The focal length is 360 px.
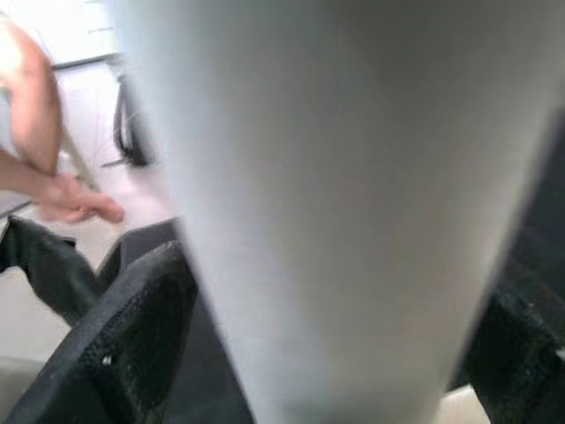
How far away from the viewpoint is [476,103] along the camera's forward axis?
0.040 m

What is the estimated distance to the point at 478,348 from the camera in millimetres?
72

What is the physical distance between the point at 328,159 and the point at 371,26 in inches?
0.58

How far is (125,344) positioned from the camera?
61mm

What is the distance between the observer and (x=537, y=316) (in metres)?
0.061

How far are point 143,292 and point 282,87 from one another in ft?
0.157

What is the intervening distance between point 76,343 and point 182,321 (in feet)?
0.082

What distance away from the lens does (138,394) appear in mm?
64

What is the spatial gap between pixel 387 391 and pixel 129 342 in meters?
0.049

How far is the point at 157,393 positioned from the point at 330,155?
0.058 meters

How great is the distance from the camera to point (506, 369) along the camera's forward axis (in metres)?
0.067

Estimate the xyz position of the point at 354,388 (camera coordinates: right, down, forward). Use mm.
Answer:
(13, 33, 66)

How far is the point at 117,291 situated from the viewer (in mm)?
69

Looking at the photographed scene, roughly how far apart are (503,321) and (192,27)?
0.226 feet

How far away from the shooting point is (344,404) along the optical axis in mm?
69

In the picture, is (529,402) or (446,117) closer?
(446,117)

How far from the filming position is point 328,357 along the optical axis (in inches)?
2.37

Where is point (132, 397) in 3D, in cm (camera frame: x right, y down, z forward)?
(-2.7, 3.3, 6.4)

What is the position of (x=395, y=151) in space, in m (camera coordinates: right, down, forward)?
(0.013, -0.007, 0.042)

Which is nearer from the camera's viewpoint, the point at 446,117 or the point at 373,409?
the point at 446,117
